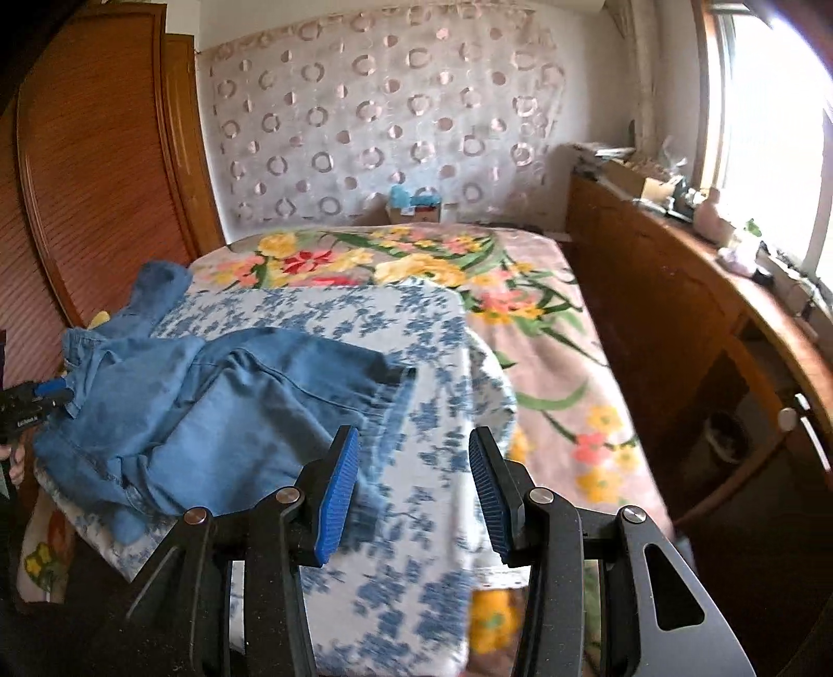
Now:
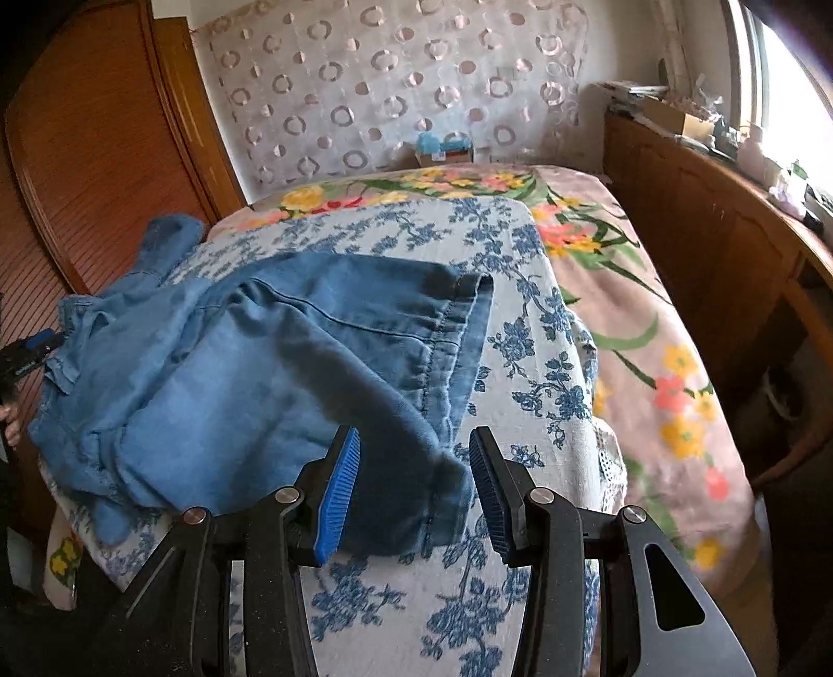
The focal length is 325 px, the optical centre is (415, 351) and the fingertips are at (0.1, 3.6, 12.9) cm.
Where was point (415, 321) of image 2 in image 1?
[359, 398]
